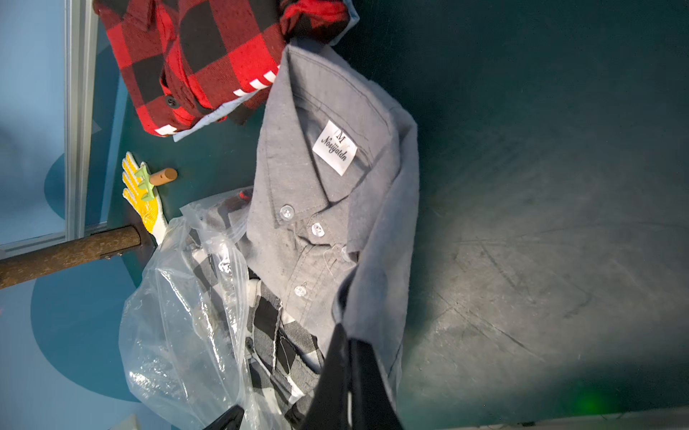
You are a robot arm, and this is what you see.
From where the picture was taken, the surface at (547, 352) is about 7.4 inches away.
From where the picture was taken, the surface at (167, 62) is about 8.3 inches away.
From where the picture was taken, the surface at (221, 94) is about 8.0 inches away.
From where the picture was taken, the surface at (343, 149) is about 6.6 inches away.
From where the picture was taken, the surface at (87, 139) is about 20.1 inches away.
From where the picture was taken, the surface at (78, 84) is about 16.9 inches away.
